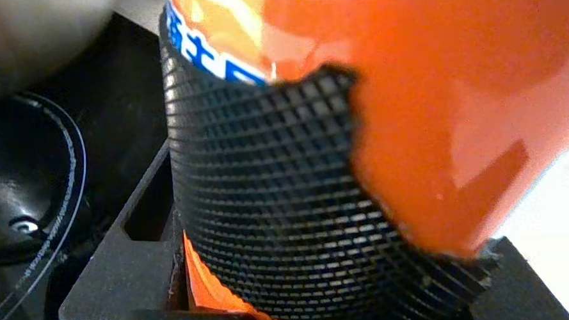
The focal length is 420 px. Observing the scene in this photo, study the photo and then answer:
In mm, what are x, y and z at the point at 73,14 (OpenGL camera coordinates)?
(-131, 90, -244)

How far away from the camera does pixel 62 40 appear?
244 millimetres

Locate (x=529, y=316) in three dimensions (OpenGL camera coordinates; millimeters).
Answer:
(45, -29, -81)

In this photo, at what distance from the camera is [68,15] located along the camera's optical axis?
0.241 m

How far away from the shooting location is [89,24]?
259mm

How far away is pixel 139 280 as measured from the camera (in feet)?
0.264

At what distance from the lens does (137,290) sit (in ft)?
0.258

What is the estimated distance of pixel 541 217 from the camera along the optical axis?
0.586 feet

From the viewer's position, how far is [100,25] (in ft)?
0.889

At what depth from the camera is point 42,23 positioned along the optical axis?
228mm

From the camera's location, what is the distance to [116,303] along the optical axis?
0.076m
